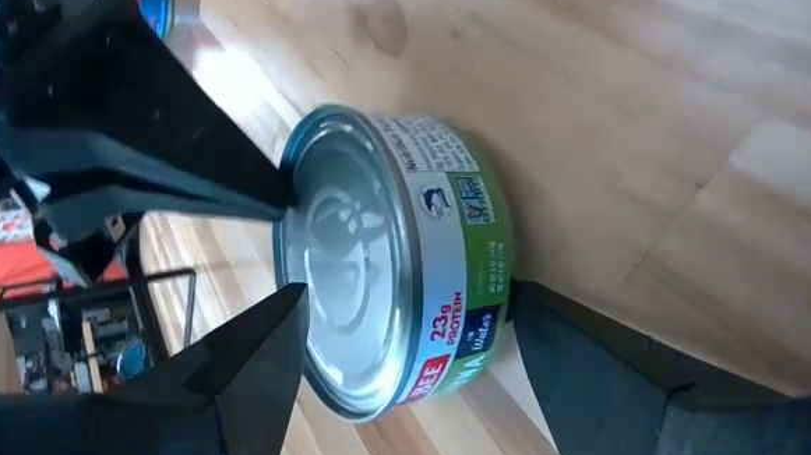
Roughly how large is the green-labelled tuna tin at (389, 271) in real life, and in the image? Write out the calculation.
Actual span ≈ 7.2 cm
Endpoints: (375, 415), (405, 117)
Span in the image = sqrt((405 - 375)^2 + (415 - 117)^2) = 300 px
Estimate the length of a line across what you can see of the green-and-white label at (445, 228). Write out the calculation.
Actual span ≈ 6.6 cm
Endpoints: (434, 119), (461, 385)
Span in the image = sqrt((461 - 434)^2 + (385 - 119)^2) = 267 px
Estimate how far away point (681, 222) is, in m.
0.08
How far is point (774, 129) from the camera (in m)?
0.07
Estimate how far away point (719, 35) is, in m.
0.08
